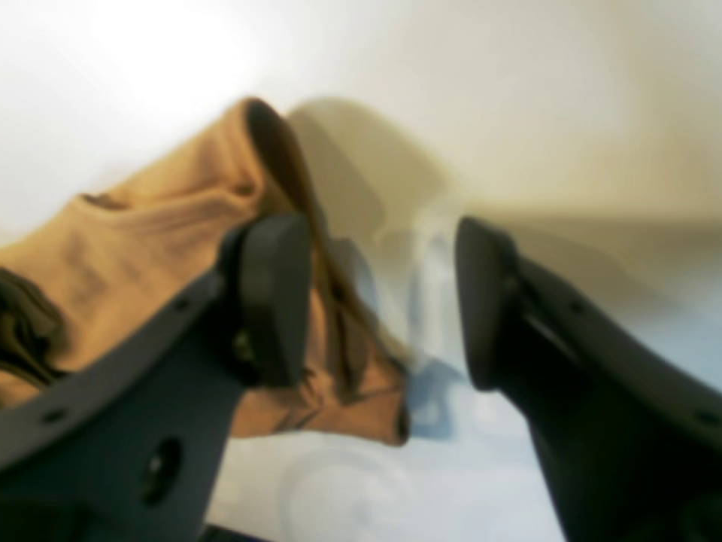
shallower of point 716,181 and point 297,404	point 716,181
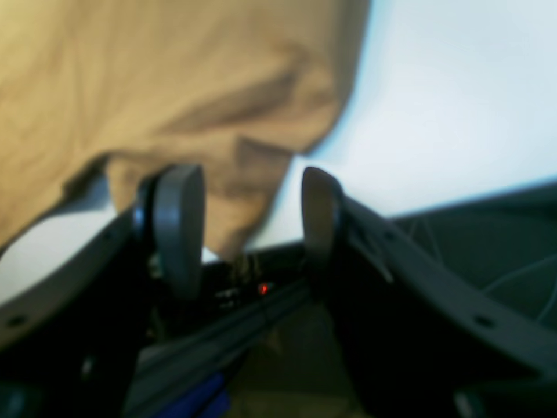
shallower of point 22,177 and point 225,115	point 225,115
